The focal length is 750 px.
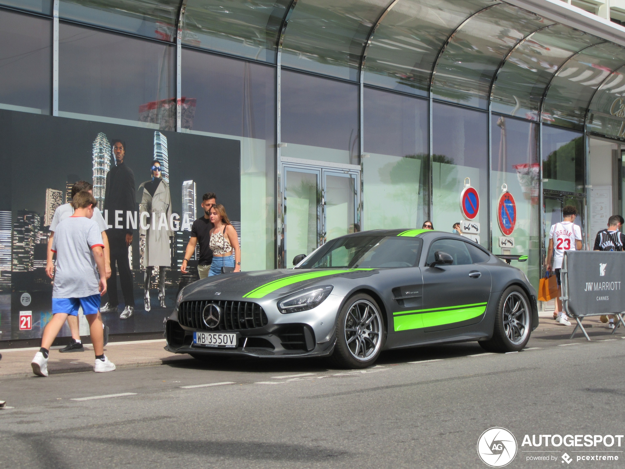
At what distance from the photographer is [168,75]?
12031mm

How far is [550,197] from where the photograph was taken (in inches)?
755

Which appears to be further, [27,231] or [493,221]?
[493,221]

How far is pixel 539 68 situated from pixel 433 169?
3.73 metres

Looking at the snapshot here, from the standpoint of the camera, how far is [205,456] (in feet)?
12.7

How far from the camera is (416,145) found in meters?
16.1

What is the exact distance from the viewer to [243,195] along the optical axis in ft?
42.2

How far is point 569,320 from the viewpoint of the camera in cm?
1436

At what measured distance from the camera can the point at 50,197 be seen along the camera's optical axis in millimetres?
9891

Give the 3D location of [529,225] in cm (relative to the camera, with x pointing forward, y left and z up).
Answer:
(1862, -537, 23)

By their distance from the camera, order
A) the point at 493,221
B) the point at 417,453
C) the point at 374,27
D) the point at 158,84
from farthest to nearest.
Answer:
the point at 493,221, the point at 374,27, the point at 158,84, the point at 417,453

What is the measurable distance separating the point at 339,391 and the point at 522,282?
4.06 m

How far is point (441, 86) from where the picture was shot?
16453mm

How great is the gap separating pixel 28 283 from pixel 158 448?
248 inches

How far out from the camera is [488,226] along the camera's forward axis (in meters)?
17.5

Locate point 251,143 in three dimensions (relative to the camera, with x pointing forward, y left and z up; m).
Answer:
(13.13, 1.06, 1.58)

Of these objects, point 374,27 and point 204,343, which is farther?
point 374,27

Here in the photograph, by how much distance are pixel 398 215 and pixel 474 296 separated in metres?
7.16

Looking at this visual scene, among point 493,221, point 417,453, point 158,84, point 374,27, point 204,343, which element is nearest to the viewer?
point 417,453

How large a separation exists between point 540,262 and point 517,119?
3585 millimetres

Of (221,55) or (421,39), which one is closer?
(221,55)

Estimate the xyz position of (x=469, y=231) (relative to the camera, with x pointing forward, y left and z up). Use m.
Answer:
(17.08, -3.56, 0.06)

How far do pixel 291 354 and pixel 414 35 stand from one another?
31.7ft
